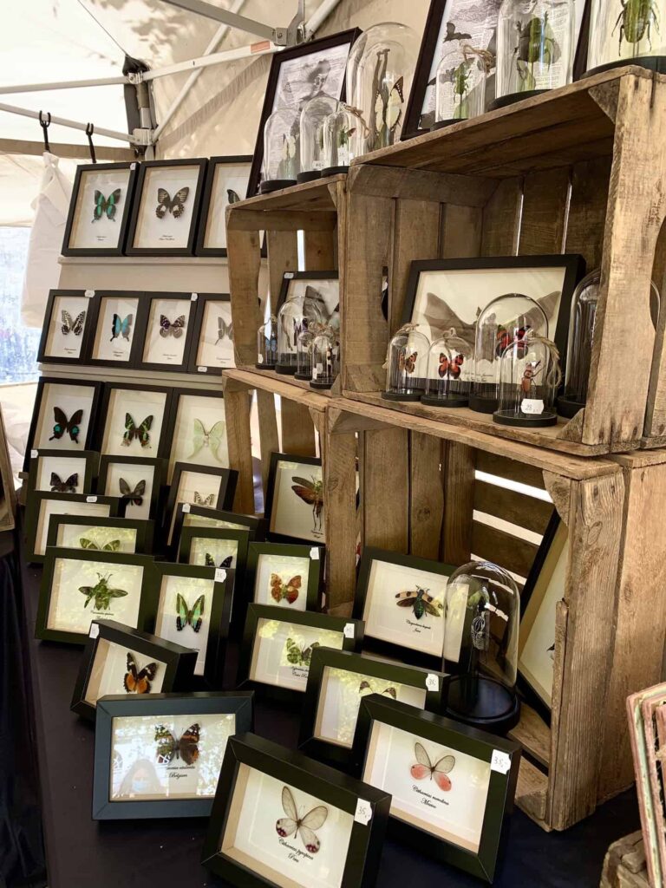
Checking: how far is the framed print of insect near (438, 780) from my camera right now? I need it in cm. 87.9
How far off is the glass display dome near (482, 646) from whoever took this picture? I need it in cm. 110.7
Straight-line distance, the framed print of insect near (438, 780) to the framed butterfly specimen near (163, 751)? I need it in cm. 29.7
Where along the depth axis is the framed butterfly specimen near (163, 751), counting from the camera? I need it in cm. 94.9
